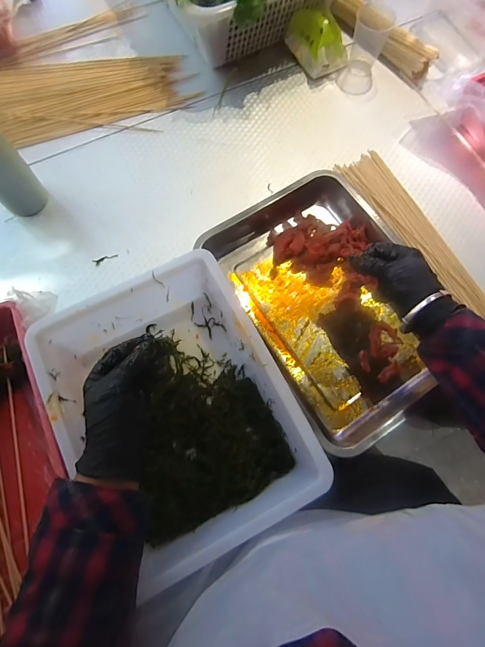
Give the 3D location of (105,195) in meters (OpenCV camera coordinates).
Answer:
(-0.224, -0.208, 0.567)

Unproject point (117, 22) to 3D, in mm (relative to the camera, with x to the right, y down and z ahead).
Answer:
(-238, -574, 663)

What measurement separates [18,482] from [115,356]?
0.201 m

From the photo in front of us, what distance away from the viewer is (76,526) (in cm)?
28.7

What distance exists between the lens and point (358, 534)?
26.3cm

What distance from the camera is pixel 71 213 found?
1.804ft

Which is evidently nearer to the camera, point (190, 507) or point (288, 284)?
point (190, 507)

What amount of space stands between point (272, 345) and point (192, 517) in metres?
0.237

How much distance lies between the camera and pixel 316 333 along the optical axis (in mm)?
503

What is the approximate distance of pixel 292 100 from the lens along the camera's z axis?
2.052ft

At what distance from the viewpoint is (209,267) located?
0.430 meters

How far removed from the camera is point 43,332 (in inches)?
16.05

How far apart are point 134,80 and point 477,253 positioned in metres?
0.646

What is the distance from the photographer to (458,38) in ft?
2.182

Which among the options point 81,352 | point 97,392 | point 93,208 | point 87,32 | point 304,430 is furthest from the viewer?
point 87,32

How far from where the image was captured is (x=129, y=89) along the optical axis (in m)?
0.609

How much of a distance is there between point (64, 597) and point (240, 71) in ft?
2.545

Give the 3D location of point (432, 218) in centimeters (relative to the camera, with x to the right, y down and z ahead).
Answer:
(30.5, -16.9, 55.7)

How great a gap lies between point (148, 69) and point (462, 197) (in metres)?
0.584

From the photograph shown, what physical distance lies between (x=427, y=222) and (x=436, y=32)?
1.400 ft

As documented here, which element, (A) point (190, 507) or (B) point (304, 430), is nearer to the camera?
(B) point (304, 430)

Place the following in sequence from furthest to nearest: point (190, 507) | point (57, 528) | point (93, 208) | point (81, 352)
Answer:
point (93, 208), point (81, 352), point (190, 507), point (57, 528)

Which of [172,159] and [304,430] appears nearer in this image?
[304,430]
